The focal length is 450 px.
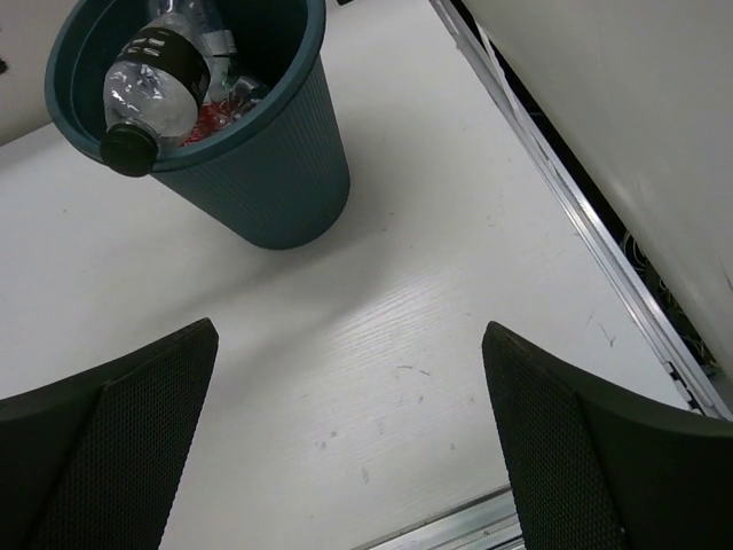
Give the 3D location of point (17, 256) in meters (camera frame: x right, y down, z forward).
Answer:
(-0.486, -0.036, 0.617)

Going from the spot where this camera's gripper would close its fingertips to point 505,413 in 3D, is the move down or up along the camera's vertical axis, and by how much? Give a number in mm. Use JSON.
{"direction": "down", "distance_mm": 20}

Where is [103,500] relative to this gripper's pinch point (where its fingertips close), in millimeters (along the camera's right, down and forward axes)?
(-46, 26, -62)

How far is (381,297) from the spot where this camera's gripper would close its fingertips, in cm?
35.4

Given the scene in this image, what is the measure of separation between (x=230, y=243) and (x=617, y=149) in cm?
45.3

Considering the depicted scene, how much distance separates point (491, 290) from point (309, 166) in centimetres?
23.1

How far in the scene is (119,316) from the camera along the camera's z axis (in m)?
0.556

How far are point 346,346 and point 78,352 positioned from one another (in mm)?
341

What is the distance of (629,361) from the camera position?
436mm

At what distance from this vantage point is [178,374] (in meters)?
0.121

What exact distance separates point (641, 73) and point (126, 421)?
473 millimetres

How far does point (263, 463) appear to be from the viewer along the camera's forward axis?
1.545 ft

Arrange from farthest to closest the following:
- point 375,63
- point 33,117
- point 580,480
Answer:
point 33,117, point 375,63, point 580,480

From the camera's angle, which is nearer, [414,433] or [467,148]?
[414,433]

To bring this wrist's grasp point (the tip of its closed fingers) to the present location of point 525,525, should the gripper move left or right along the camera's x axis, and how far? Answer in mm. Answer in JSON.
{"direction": "right", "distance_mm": 46}

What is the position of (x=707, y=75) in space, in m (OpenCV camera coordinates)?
(0.256, -0.156, 0.334)

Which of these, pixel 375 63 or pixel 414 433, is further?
pixel 375 63

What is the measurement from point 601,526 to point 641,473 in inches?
0.72

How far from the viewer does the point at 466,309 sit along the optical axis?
0.481 m

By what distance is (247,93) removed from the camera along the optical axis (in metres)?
0.354

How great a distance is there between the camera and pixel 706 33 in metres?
0.319

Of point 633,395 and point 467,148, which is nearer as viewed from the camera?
point 633,395

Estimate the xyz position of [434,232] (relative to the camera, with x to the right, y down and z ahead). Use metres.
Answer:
(0.078, -0.057, 0.515)

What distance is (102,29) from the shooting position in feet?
1.271

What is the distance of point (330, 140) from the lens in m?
0.436

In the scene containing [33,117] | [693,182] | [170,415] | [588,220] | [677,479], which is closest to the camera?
[677,479]

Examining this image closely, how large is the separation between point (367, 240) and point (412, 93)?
212 millimetres
